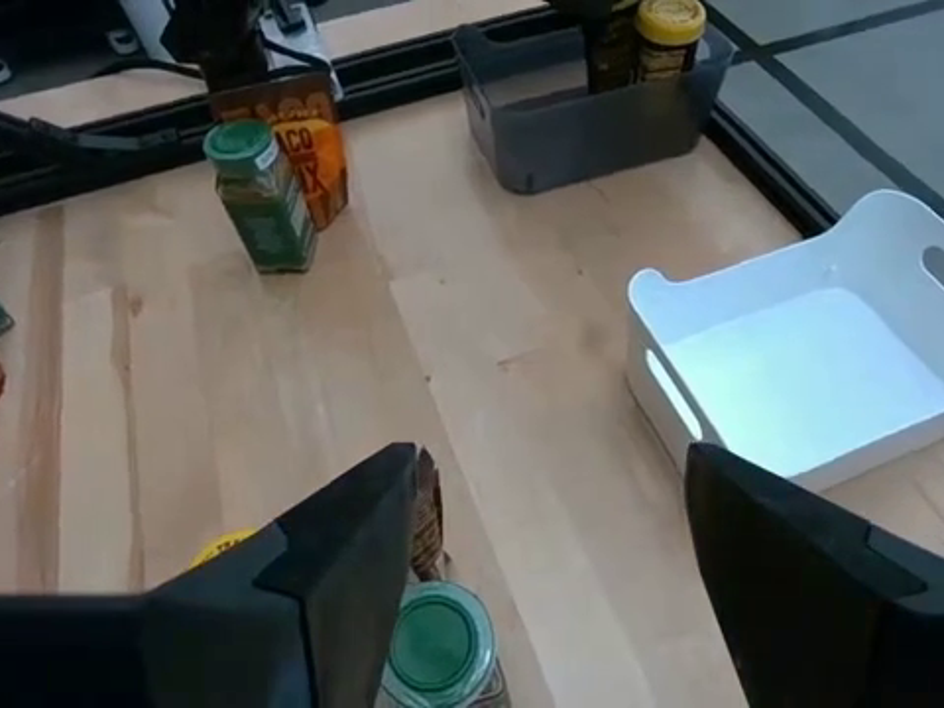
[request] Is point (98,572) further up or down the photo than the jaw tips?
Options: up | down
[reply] down
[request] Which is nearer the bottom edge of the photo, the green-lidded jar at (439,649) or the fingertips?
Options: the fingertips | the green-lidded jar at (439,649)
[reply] the green-lidded jar at (439,649)
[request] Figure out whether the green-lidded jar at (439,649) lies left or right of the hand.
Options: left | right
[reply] left
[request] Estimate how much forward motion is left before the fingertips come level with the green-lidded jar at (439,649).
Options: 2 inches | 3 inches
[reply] 3 inches
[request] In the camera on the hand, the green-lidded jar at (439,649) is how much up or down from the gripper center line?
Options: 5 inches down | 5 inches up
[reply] 5 inches down
